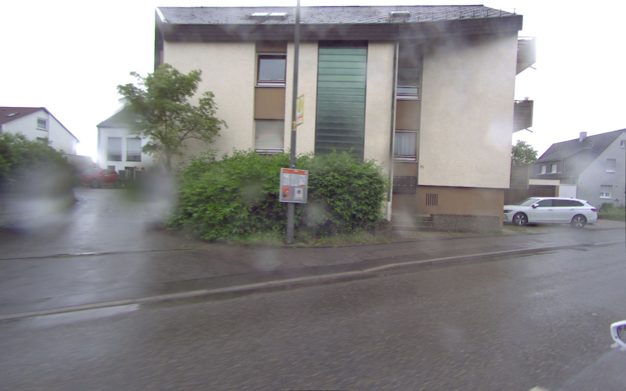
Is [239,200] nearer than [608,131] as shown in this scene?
Yes

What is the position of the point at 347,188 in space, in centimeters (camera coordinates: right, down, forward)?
(95, -28, 970)

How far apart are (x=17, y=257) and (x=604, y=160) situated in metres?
45.5

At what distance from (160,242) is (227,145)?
6148mm

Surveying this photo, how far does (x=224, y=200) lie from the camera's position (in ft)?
28.9

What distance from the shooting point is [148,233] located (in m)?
9.11

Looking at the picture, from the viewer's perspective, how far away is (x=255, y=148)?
13500 millimetres

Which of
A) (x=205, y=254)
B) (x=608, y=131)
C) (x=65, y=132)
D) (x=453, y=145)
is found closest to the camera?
(x=205, y=254)

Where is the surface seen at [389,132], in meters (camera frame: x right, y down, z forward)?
(2.95, -2.51, 12.77)

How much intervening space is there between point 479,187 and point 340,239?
8542 mm

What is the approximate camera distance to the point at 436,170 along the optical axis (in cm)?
1426

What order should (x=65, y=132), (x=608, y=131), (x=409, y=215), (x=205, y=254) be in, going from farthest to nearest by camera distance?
1. (x=65, y=132)
2. (x=608, y=131)
3. (x=409, y=215)
4. (x=205, y=254)

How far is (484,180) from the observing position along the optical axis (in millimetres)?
14099

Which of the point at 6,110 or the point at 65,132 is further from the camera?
the point at 65,132

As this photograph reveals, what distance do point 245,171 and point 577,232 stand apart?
1439 cm

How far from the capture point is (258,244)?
8.15m

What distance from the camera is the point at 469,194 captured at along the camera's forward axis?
46.9 feet

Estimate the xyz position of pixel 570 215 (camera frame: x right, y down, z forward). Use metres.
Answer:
(12.94, 0.88, 16.30)

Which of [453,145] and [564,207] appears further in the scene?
[564,207]

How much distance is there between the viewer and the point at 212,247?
26.4 ft

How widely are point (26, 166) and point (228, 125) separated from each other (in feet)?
21.8

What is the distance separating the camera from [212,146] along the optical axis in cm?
1339

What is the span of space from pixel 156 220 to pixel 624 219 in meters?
28.9
